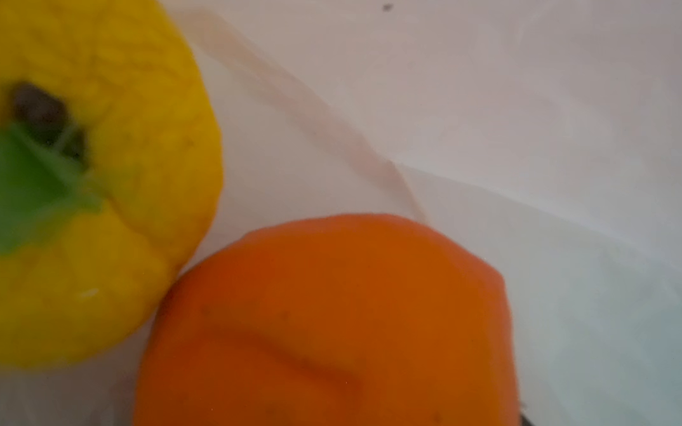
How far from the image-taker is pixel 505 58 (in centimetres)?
17.2

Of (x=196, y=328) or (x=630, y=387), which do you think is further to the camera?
(x=630, y=387)

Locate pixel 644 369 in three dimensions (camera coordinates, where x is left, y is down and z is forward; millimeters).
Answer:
(-117, 56, 170)

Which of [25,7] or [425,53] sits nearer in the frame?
[25,7]

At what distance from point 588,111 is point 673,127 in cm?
4.2

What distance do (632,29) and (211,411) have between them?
214 millimetres

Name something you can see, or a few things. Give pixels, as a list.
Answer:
- orange fruit [324, 352]

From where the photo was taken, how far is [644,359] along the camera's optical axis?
170mm

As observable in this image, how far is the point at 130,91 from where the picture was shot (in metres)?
0.06

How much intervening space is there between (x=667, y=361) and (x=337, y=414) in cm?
16.8

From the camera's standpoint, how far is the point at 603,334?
0.556 ft

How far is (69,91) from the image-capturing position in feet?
0.20

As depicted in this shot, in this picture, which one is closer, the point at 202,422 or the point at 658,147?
the point at 202,422

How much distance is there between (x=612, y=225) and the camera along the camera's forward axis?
0.17 metres

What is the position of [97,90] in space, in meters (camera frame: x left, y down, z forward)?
(0.036, -0.017, 0.061)

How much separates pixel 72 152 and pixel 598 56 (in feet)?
0.65

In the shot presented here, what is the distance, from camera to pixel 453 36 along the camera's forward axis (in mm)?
168

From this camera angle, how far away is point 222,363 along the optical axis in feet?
0.23
